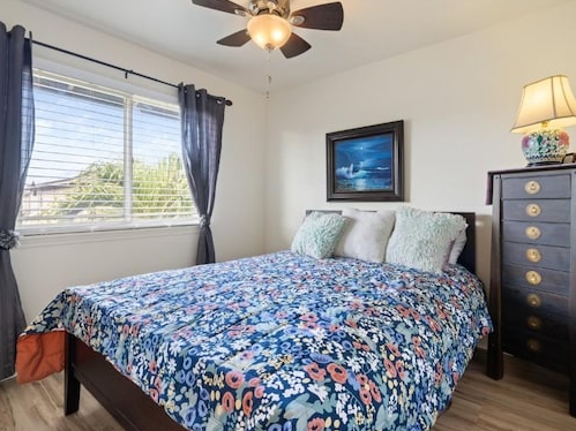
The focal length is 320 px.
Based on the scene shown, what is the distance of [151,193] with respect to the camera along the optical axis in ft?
9.71

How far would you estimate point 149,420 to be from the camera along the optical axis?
131cm

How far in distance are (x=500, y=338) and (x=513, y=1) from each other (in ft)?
7.33

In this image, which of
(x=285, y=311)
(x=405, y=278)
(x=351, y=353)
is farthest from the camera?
(x=405, y=278)

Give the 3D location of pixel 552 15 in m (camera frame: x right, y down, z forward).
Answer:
(1.82, -1.38, 2.07)

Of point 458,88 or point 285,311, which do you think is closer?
point 285,311

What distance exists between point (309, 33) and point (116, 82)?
165cm

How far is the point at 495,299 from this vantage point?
2.04 metres

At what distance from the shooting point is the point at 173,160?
122 inches

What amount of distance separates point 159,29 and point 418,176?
96.4 inches

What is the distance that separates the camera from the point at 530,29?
215 cm

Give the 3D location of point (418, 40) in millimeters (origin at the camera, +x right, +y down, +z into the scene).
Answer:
(1089, -1457, 2548)

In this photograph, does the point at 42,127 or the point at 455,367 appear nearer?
the point at 455,367

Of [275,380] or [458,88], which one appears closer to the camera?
[275,380]

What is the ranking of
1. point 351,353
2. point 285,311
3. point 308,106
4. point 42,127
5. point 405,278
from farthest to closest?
point 308,106
point 42,127
point 405,278
point 285,311
point 351,353

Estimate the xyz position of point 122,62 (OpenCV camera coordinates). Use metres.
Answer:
(-1.39, -1.30, 2.68)

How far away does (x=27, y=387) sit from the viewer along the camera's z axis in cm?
211

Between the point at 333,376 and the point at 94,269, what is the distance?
235 cm

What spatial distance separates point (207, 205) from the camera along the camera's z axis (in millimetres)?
3238

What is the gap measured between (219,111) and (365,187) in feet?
5.57

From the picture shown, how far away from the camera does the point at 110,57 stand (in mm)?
2605

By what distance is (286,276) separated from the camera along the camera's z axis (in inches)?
79.9

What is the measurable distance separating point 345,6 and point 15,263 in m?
2.85
